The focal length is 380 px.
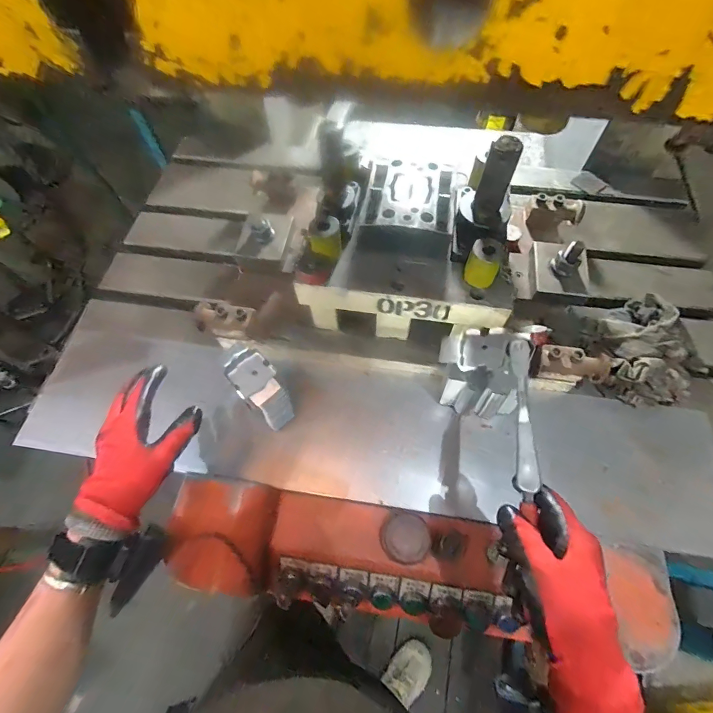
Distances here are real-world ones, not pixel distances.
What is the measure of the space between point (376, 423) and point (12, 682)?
17.06 inches

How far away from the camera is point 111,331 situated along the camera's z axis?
0.586 m

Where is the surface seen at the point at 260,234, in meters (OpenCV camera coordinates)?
(-0.155, -0.198, 0.618)

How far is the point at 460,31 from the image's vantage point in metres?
0.149

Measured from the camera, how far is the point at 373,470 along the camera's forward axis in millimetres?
540

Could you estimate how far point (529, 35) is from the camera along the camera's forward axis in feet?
0.482

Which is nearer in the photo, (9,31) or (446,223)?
(9,31)

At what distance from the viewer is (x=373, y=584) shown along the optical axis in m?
0.493

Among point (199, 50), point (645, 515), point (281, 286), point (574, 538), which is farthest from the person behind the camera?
point (281, 286)

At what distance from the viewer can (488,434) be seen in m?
0.544

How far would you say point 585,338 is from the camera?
0.593m

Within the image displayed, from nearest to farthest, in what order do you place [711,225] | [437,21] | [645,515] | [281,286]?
[437,21], [645,515], [281,286], [711,225]

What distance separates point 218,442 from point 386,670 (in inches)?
36.80

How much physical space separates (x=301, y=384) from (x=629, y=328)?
0.496m

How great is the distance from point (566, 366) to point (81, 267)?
80.26 inches

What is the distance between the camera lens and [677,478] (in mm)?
504

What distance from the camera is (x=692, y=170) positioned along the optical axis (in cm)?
128.2

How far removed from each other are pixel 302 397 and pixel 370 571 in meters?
0.251

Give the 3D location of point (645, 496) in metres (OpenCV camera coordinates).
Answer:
(0.371, 0.180, 0.490)

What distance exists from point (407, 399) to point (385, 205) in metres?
0.276

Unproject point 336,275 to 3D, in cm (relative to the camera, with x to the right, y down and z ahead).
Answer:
(-2.7, -11.0, 51.6)

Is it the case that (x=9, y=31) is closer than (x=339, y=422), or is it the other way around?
(x=9, y=31)

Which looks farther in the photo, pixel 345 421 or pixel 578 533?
pixel 345 421
